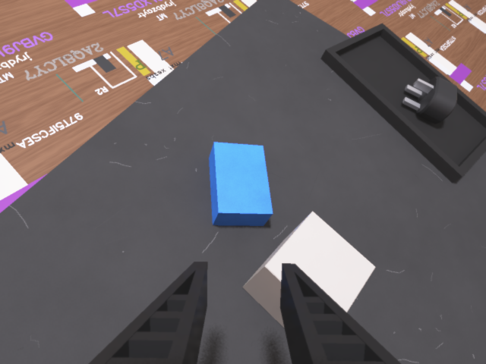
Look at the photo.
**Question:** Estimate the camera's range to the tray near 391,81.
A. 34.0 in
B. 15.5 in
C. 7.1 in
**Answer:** B. 15.5 in

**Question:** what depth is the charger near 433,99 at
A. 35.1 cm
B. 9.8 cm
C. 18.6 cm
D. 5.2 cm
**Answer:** A. 35.1 cm

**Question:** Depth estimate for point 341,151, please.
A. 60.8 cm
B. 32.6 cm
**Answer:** B. 32.6 cm

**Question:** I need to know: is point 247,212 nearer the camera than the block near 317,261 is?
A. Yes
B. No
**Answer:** B. No

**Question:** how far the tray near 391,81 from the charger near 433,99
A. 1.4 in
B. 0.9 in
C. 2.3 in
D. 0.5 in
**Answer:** C. 2.3 in

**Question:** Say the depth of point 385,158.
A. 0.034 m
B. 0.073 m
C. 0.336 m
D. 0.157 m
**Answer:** C. 0.336 m

